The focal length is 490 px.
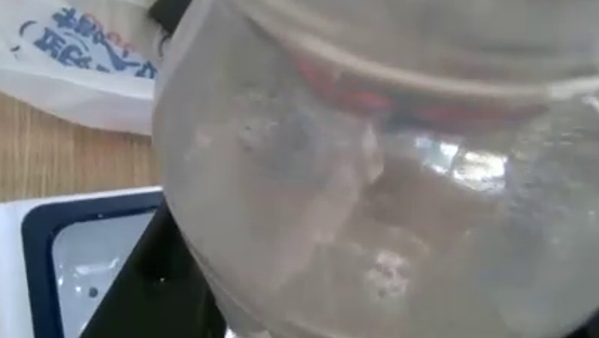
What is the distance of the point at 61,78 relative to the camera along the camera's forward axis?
24.4cm

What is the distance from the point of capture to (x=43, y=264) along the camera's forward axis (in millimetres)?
223

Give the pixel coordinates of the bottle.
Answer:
(433, 171)

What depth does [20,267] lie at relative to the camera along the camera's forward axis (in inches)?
8.61

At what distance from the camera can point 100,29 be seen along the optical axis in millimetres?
337

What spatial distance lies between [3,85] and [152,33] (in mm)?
154

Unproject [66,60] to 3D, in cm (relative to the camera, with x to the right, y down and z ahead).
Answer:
(-14.6, -6.8, 30.4)

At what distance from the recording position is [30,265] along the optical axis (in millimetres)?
220

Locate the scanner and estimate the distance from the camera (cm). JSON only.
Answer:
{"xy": [60, 298], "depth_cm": 22.3}

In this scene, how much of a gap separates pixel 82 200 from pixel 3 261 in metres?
0.042

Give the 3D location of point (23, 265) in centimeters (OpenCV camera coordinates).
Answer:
(-12.3, 4.3, 21.9)

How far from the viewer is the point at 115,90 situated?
0.841 ft

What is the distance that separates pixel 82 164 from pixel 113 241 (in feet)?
0.288

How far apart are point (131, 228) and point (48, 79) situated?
8.5 cm

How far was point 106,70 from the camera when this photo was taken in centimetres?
32.4

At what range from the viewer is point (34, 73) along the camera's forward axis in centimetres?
23.7
